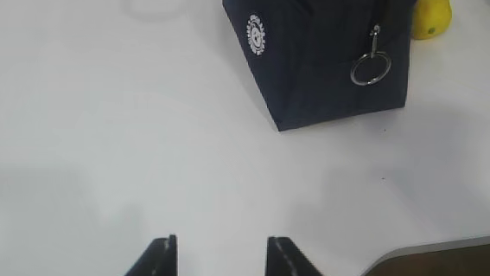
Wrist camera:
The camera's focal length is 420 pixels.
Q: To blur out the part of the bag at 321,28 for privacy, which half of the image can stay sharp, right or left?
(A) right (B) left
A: (B) left
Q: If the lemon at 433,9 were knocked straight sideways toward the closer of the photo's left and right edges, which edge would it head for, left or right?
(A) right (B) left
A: (A) right
